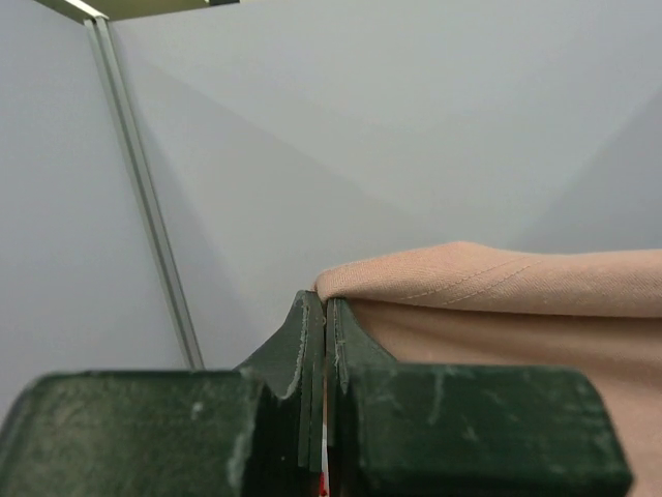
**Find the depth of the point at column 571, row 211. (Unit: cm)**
80.8

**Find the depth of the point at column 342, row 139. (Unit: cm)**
74.1

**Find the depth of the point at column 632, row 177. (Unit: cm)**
79.5

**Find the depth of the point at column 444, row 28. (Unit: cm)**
69.8

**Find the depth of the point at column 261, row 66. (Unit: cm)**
69.7

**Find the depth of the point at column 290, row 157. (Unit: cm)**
74.3

